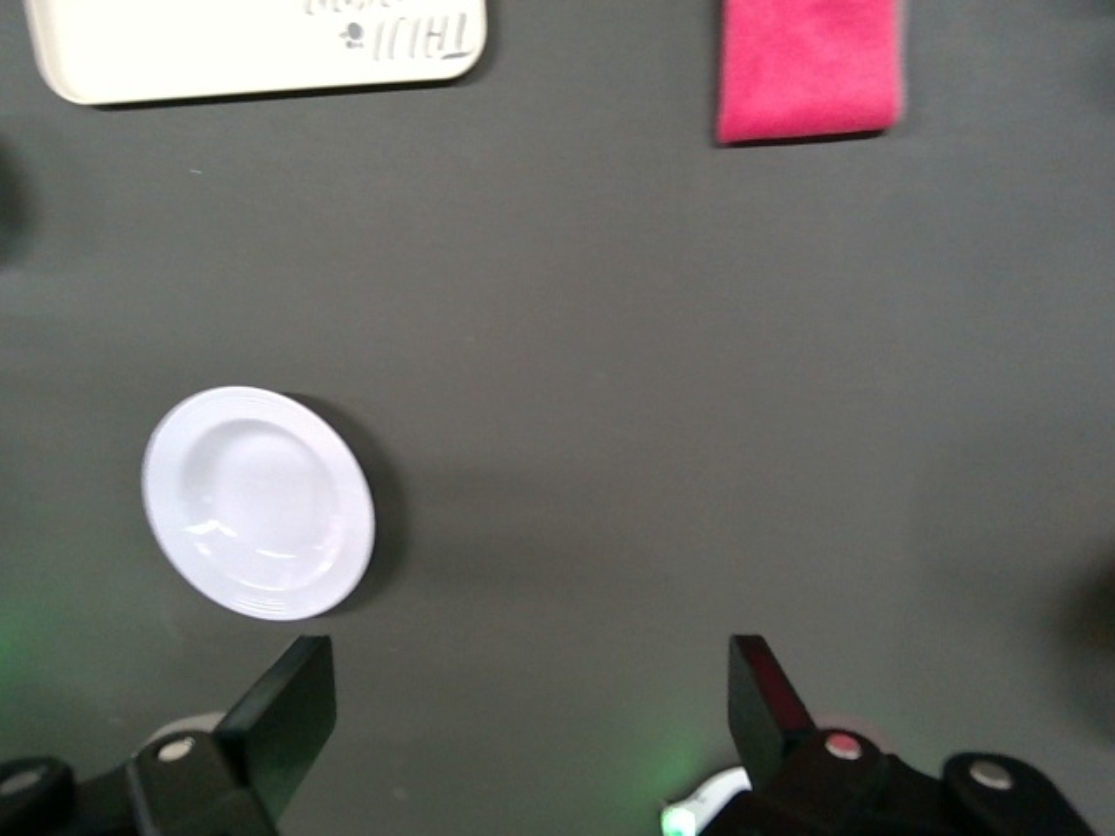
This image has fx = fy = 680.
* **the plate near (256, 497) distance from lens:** 62.3cm
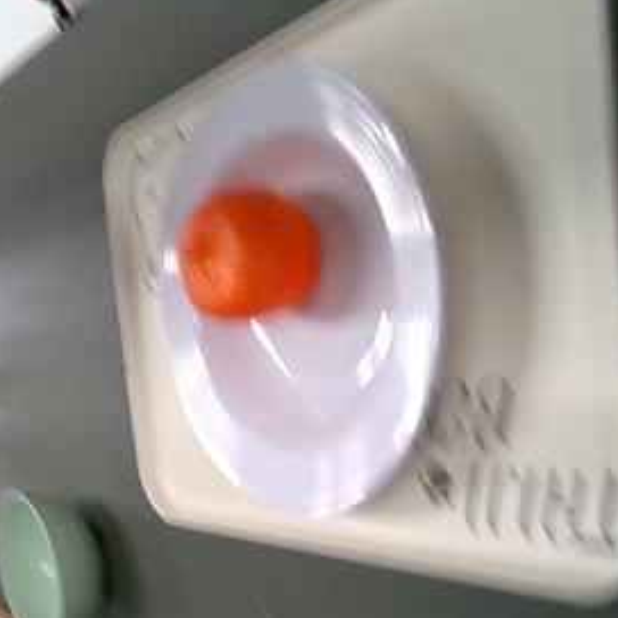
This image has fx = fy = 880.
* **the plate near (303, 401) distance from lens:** 47.5cm
